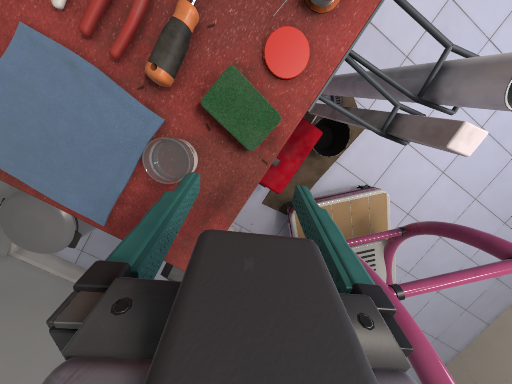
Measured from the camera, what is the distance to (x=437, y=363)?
0.320 meters

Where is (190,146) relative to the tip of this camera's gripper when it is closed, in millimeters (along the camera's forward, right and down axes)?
(108, -86, -61)

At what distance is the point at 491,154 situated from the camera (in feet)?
3.702

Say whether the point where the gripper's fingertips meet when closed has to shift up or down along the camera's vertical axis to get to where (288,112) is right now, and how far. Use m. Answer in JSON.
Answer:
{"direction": "up", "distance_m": 0.116}

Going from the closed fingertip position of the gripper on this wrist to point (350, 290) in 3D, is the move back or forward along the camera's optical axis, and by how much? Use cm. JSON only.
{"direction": "back", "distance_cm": 8.9}

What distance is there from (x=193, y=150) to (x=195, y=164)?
2.0 cm

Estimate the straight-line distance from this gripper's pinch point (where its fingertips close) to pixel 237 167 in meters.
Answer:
0.145

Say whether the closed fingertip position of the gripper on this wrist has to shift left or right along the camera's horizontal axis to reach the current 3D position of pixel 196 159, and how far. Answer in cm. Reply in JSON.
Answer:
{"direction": "left", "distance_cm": 8.0}

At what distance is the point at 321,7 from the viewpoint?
10.26 inches

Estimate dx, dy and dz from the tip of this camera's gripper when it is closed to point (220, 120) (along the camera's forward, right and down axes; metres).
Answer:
(0.090, -0.040, -0.092)

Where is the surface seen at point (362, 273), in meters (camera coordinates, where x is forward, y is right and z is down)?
(0.086, 0.047, 0.036)

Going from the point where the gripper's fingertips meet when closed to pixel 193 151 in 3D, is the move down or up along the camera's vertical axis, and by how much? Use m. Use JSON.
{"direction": "up", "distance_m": 0.054}

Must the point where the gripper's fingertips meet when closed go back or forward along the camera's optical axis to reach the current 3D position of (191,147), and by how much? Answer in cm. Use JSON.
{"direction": "forward", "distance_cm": 10.9}

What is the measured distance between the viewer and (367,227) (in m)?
0.976

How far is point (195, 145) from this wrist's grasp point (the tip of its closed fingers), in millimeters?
167

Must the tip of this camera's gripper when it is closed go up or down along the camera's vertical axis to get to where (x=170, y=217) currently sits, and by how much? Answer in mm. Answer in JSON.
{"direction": "down", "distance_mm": 17}

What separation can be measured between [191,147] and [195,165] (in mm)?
26

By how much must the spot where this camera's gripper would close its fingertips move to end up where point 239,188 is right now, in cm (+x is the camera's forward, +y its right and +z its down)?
(14.7, -2.0, -0.2)

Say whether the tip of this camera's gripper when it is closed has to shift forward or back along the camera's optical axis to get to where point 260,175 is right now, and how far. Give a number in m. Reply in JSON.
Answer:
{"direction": "forward", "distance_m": 0.144}
